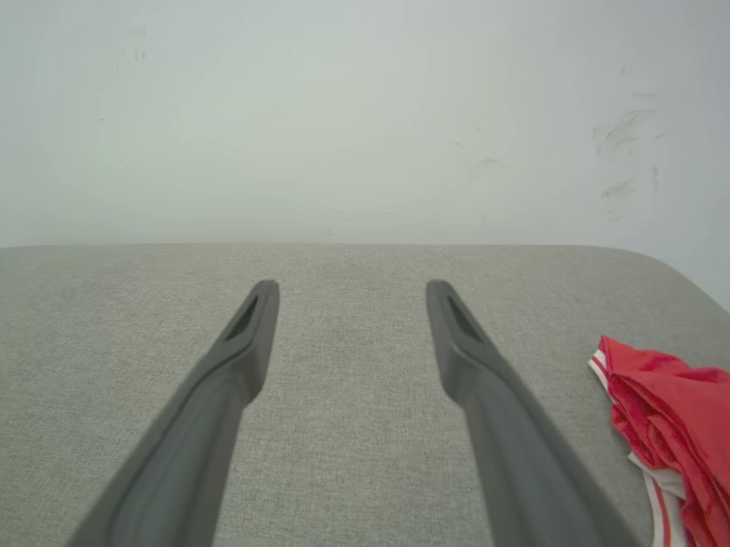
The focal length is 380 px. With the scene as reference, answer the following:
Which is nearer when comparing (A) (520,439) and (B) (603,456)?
(A) (520,439)

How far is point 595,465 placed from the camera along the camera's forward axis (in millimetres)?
237

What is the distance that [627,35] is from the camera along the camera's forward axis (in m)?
0.504

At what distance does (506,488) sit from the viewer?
0.064 m

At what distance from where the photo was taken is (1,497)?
21.8 centimetres

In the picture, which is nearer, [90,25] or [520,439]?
[520,439]

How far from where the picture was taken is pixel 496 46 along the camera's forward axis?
525 millimetres

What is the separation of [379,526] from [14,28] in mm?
872

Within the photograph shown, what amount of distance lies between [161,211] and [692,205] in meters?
0.924

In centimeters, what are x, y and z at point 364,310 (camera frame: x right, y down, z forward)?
(-0.1, 3.6, 36.9)

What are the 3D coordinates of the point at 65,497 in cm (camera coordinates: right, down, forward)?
(-18.9, 14.2, 21.9)

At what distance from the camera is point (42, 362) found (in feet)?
1.032

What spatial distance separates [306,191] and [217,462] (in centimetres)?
61.5

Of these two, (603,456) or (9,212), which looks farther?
(9,212)

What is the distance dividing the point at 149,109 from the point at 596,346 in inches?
28.03

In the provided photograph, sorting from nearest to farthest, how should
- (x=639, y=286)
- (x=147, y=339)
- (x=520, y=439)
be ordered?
(x=520, y=439) → (x=147, y=339) → (x=639, y=286)

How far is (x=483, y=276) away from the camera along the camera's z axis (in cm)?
42.0

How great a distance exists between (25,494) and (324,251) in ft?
1.180

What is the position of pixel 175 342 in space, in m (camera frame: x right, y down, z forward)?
(-0.175, 0.064, 0.335)

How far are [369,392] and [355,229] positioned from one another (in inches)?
16.95

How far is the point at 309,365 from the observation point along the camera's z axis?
1.005ft

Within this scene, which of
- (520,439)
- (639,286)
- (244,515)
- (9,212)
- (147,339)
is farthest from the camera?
(9,212)

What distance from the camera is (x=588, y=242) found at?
0.651 m
